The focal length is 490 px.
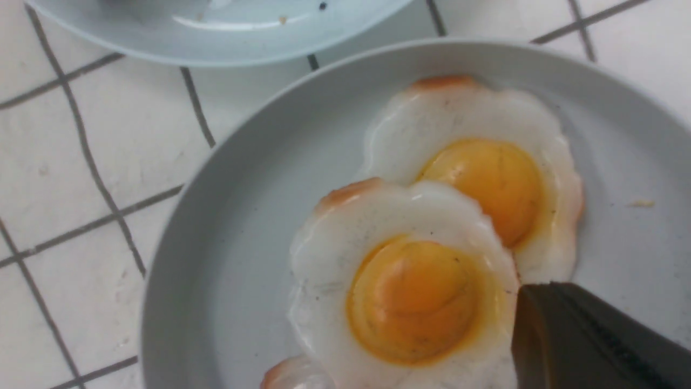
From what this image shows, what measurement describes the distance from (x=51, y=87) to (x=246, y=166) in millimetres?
72

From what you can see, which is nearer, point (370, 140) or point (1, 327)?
point (370, 140)

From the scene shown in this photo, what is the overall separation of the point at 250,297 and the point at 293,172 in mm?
45

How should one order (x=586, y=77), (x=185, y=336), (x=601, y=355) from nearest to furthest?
1. (x=601, y=355)
2. (x=586, y=77)
3. (x=185, y=336)

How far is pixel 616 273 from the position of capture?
15.7cm

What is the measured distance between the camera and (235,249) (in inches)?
6.43

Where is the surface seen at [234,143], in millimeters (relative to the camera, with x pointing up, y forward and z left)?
(18, 149, 37)

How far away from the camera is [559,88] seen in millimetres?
144

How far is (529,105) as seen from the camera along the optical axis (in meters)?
0.15

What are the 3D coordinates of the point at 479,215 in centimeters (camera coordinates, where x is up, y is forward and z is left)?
(-0.3, 14.1, -3.6)

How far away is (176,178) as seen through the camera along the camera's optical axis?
16.5 cm

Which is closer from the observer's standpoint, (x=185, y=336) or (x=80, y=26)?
(x=80, y=26)

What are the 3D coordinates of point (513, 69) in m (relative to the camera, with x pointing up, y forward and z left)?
(0.038, 0.141, -0.045)

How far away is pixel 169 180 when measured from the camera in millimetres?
165

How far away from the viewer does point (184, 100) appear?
161mm

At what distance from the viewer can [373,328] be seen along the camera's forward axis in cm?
14.6

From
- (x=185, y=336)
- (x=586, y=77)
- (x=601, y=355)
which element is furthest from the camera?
(x=185, y=336)

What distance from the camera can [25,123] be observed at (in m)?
0.17

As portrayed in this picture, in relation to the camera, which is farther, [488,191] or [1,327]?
[1,327]

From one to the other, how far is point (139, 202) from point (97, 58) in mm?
49

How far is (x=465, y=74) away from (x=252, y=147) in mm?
68

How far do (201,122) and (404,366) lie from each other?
10.1 centimetres

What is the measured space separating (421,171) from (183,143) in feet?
0.26
